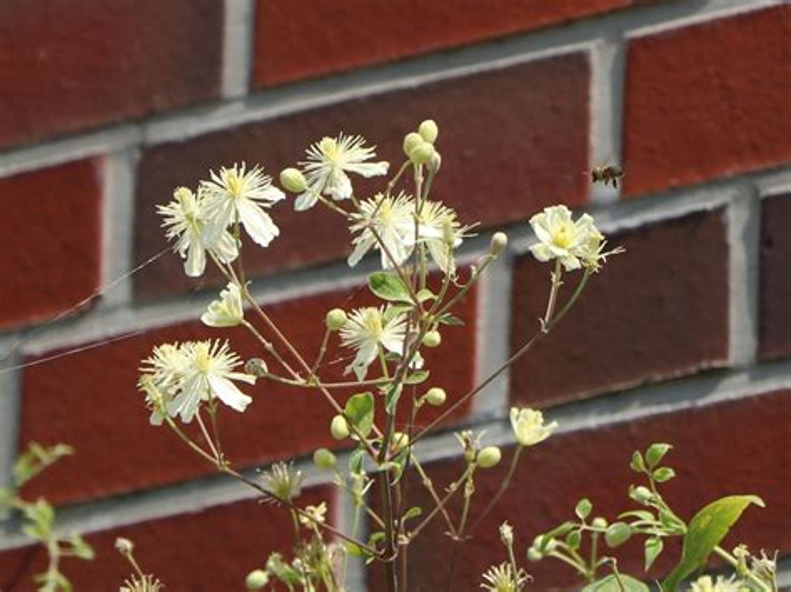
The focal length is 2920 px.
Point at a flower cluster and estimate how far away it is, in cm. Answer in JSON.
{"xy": [191, 379], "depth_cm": 118.6}
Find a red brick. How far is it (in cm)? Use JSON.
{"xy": [244, 434], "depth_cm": 147.9}
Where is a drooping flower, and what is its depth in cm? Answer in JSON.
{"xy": [336, 169], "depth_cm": 119.1}
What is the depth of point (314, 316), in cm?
145.4
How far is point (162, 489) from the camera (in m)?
1.488
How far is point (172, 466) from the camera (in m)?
1.490
